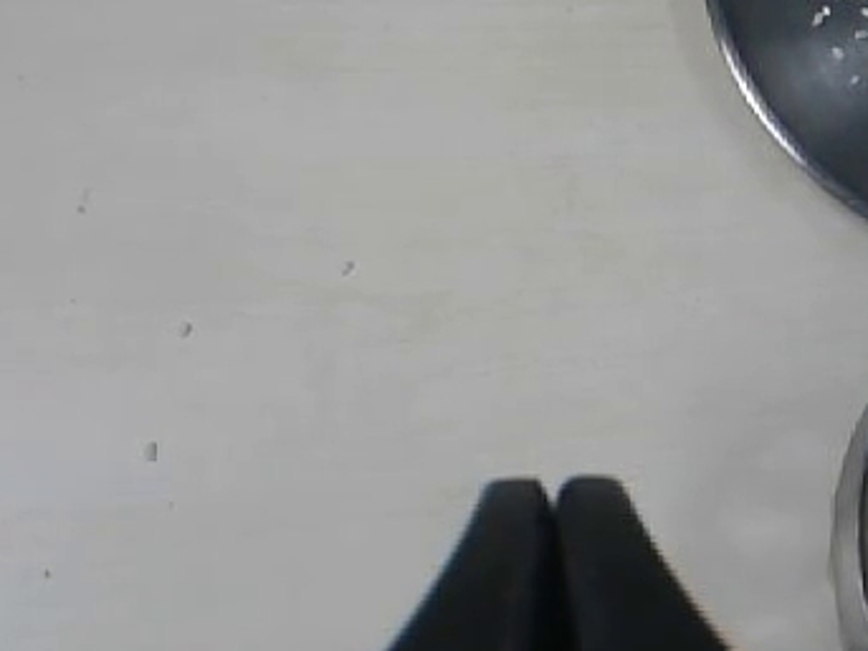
The bowl at column 846, row 556 sits on which side of the fingers, left or right? From what I can see, right.
